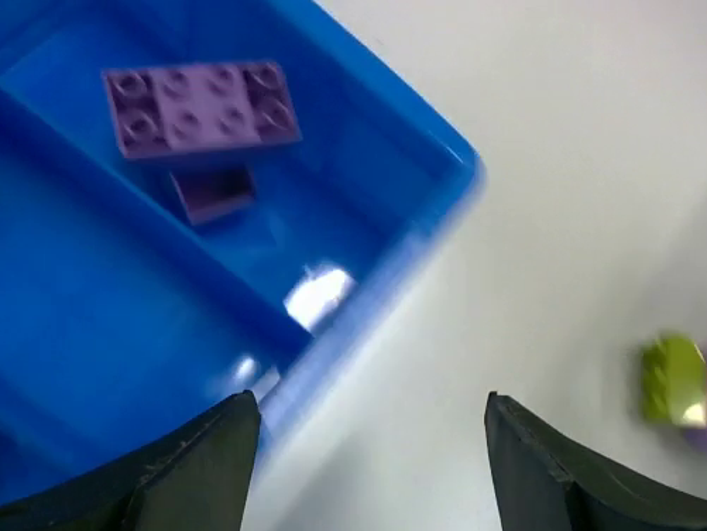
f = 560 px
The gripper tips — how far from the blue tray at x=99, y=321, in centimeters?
approx. 14.5 centimeters
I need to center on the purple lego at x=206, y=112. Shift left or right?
left
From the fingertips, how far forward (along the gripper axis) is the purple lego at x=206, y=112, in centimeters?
approx. 10.6 centimeters
